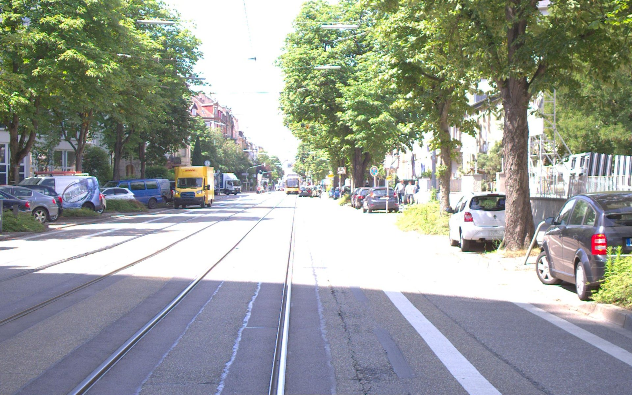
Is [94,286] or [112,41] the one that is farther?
[112,41]

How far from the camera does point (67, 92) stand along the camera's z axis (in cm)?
5309

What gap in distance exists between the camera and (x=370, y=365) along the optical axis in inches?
388

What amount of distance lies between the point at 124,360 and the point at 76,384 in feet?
4.70

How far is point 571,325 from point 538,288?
5.22 m

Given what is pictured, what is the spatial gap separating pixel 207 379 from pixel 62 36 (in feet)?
120

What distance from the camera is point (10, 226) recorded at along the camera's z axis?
117 ft

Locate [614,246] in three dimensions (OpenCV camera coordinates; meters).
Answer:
(4.19, 0.74, 15.72)

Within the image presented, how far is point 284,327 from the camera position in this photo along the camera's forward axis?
12488 mm

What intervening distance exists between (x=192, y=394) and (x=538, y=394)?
8.74 ft

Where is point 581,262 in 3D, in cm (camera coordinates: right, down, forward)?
(395, 101, 1664)

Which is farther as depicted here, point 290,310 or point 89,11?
point 89,11

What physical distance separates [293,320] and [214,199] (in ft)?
201

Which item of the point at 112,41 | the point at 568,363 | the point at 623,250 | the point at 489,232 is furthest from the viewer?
the point at 112,41

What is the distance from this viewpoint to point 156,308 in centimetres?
1420

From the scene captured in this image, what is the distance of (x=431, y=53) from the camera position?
1410 inches

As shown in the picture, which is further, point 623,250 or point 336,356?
point 623,250

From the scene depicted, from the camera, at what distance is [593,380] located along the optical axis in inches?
374

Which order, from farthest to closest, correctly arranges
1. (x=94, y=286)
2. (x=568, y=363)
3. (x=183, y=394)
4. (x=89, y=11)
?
(x=89, y=11), (x=94, y=286), (x=568, y=363), (x=183, y=394)

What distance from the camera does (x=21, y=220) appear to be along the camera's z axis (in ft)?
119

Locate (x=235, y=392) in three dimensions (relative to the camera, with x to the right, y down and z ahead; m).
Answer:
(-0.59, 1.49, 8.47)

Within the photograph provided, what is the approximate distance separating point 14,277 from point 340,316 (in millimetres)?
7316

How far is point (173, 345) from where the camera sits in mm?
10986
